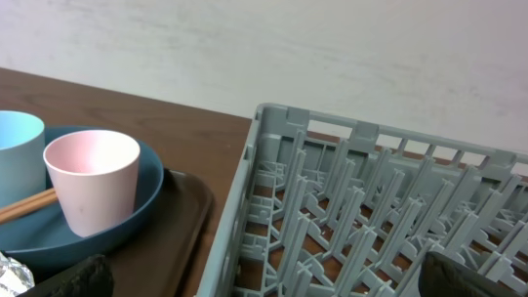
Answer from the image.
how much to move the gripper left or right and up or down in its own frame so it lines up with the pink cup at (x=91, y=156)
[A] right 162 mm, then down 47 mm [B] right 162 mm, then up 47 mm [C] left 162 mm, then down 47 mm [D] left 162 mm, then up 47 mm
C
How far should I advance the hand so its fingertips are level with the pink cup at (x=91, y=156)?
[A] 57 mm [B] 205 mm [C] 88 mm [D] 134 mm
B
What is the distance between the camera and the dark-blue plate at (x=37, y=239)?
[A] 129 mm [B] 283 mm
B
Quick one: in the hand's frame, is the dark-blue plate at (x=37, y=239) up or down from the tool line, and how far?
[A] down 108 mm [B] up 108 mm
A
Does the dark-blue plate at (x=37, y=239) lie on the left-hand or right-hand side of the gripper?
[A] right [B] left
B
